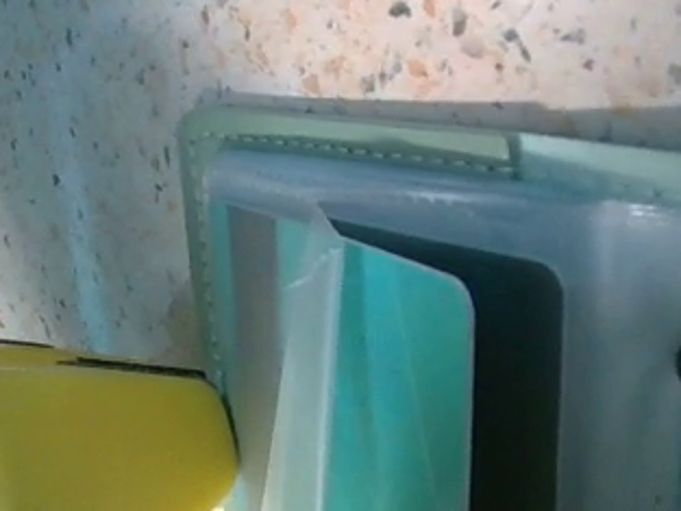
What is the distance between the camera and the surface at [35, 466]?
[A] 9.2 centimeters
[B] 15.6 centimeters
A
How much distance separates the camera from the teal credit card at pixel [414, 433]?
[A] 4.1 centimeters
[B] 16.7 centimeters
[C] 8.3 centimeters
C
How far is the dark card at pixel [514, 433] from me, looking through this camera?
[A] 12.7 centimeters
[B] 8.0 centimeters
B
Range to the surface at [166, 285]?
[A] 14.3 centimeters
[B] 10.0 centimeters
A
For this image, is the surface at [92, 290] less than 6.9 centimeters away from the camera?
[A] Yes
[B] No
B
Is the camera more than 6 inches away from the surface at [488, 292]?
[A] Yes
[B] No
B
